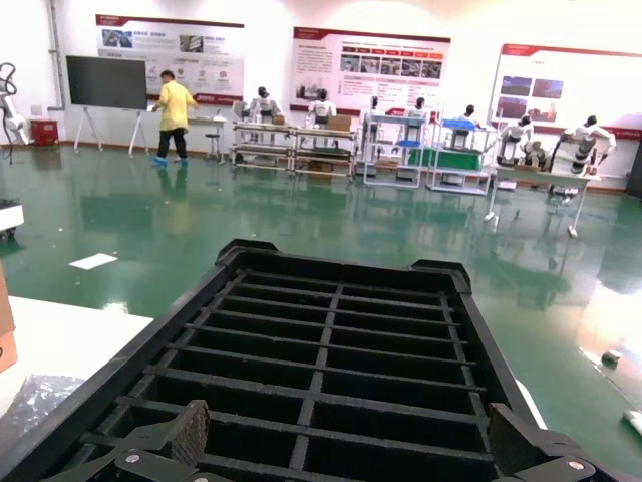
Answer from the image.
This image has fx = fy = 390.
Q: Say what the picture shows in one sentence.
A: The picture shows a black slotted crate in front of a gripper, in a large green-floored room with robots, work tables and posters along the far wall.
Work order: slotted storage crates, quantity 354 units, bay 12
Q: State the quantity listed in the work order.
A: 354 units
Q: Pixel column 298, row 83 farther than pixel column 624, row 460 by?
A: about 4.91 m
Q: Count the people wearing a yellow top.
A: There is one person wearing a yellow top.
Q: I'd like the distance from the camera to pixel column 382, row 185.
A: about 6.15 m
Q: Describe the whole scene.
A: A black crate divided into narrow slots sits in the foreground, with dark gripper fingers at the bottom edge of the view. Behind it is a large room with a shiny green floor, where a person in yellow stands near a dark screen on a stand. Work tables, white-and-black robots and wall posters with red trim line the far side.
